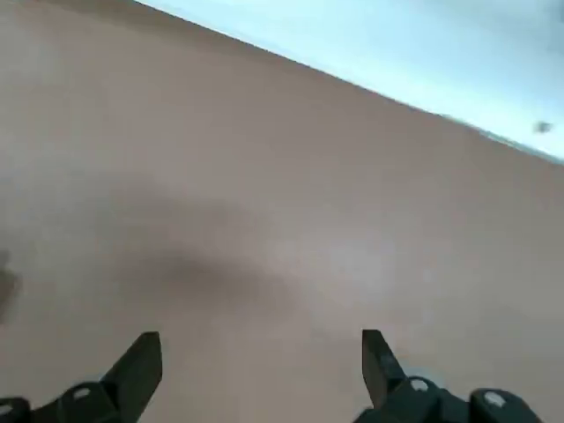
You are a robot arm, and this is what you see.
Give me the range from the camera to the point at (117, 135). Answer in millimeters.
That's 312 mm.
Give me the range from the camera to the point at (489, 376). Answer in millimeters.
That's 333 mm.
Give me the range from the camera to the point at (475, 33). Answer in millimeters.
That's 342 mm.
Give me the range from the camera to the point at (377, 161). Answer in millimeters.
That's 334 mm.
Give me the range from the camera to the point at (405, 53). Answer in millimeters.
That's 337 mm.
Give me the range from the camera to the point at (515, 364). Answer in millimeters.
That's 336 mm.
